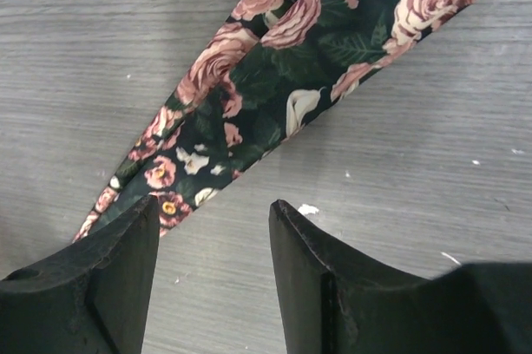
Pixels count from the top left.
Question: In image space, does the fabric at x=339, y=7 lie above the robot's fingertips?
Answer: Yes

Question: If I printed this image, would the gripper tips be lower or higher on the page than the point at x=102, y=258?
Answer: Higher

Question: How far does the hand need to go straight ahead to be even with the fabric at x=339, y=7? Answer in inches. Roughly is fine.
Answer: 1 in

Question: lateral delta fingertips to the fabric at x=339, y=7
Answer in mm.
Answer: Right 38 mm

